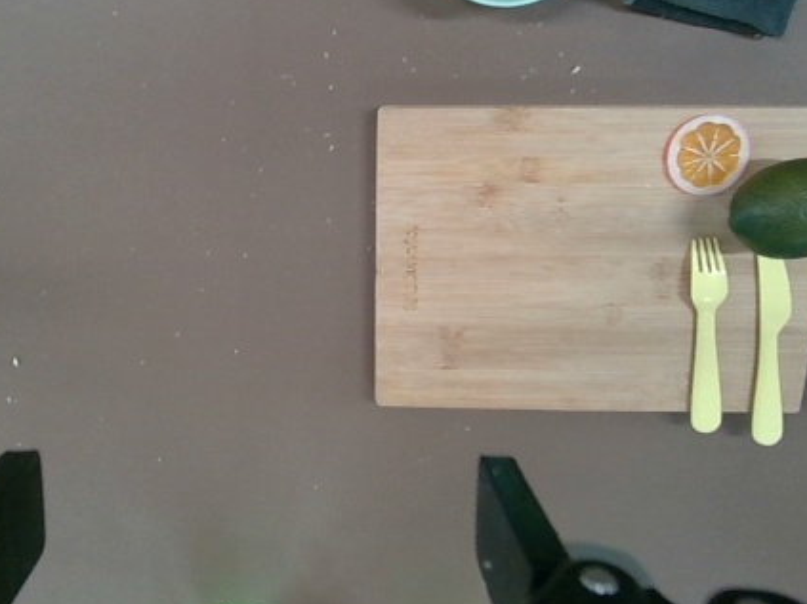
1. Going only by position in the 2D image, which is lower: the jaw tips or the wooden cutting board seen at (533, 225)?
The jaw tips
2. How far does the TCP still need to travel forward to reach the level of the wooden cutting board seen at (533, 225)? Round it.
15 inches
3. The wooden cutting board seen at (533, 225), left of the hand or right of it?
Right
